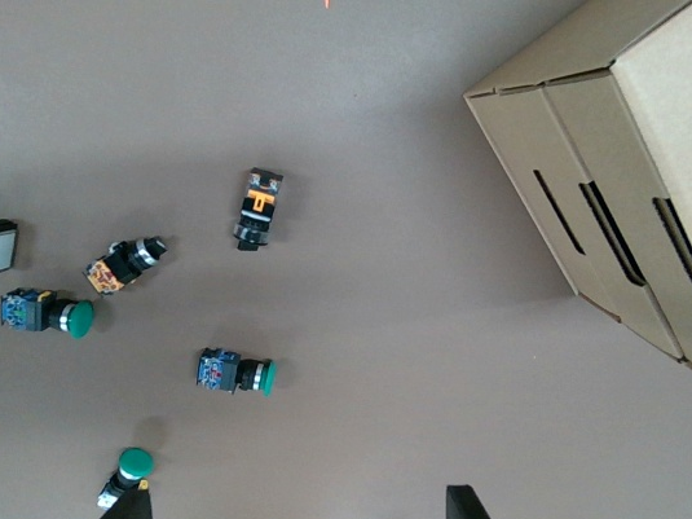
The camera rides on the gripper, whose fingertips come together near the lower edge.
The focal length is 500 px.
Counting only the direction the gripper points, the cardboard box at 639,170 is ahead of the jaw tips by 109 millimeters.
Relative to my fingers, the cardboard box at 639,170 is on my right.
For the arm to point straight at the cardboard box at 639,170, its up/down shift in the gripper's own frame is 122 millimeters up.
